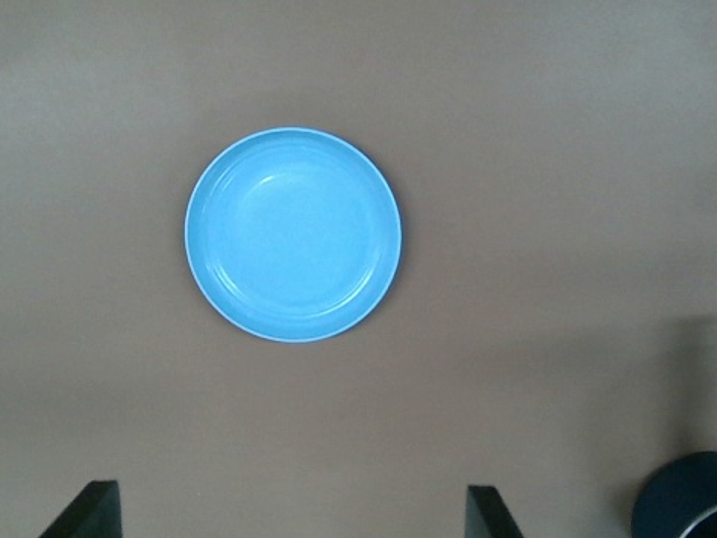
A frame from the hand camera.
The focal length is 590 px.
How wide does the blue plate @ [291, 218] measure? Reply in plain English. Just about 20.1 cm.
